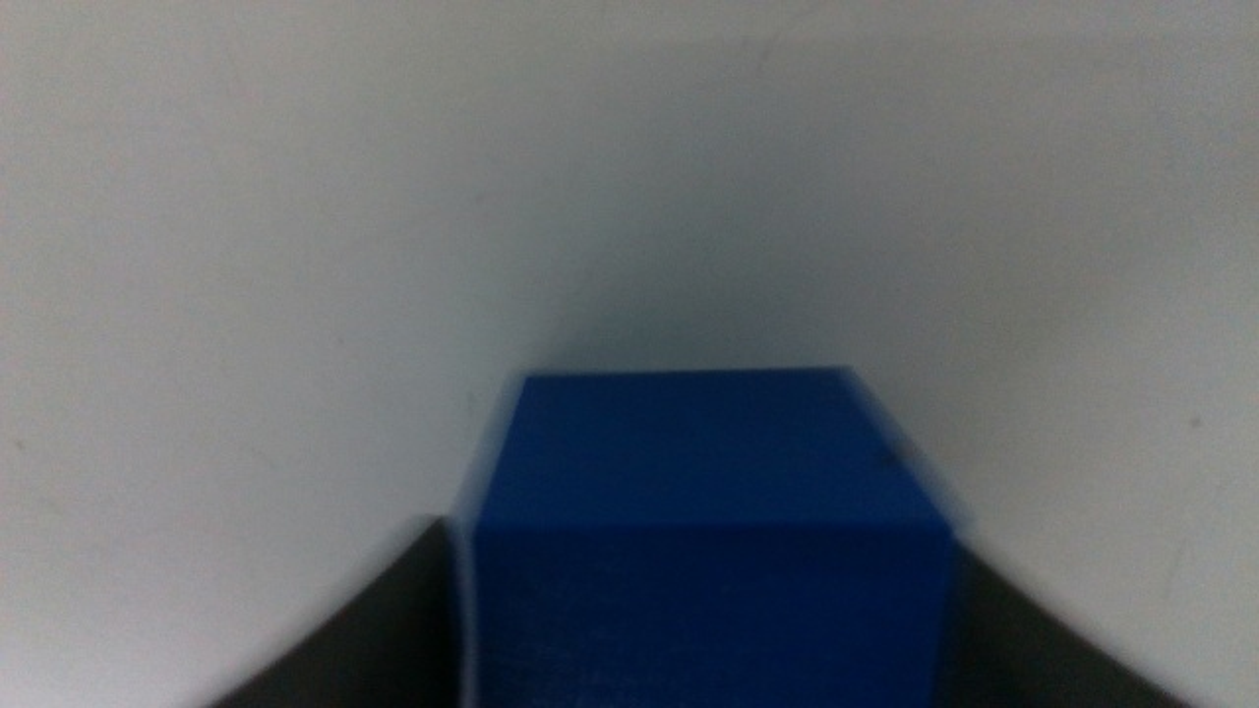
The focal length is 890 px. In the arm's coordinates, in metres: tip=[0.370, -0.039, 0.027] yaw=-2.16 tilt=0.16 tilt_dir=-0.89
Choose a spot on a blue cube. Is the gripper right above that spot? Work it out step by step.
Blue cube: at (709, 531)
Spot straight below the gripper: (671, 598)
Offset right in the image ~ 0.002 m
Offset up in the image ~ 0.019 m
Image right, in the arm's axes = (cos(yaw), sin(yaw)) = (cos(-2.16), sin(-2.16)) = (-0.556, -0.831)
Image up, in the arm's axes = (-sin(yaw), cos(yaw)) = (0.831, -0.556)
Move = offset right * image right + offset up * image up = 0.002 * (-0.556, -0.831) + 0.019 * (0.831, -0.556) = (0.015, -0.012) m
Goal = tip + move = (0.370, -0.039) + (0.015, -0.012) = (0.385, -0.051) m
Length of the move = sqrt(0.015**2 + (-0.012)**2) = 0.019 m
Lined up (within 0.02 m)? 0.019 < 0.02, so yes
